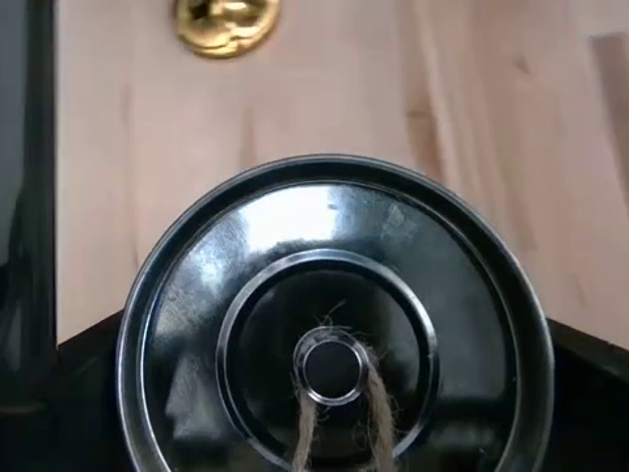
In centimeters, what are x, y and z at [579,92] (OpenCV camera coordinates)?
(14.3, -7.8, 23.9)

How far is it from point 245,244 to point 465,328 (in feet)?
0.156

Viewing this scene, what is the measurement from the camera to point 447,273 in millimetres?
88

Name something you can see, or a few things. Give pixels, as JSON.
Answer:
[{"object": "tin", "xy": [333, 348]}]

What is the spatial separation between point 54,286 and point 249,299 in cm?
20.5

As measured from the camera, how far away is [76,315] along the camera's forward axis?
235mm

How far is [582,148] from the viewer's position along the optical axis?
234 mm

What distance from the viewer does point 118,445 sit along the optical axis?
0.074 meters

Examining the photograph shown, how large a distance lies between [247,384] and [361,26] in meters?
0.231

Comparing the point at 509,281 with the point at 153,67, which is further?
the point at 153,67

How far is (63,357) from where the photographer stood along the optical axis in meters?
0.067

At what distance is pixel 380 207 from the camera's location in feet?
0.290

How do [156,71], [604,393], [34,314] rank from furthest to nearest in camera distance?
[156,71], [34,314], [604,393]

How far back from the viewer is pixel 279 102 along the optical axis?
248 millimetres

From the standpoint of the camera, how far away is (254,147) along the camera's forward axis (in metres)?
0.245

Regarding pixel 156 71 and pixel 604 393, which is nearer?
pixel 604 393

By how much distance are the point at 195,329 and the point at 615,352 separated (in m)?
0.077

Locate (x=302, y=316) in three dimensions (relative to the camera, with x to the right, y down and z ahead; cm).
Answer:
(-0.3, 1.7, 8.7)
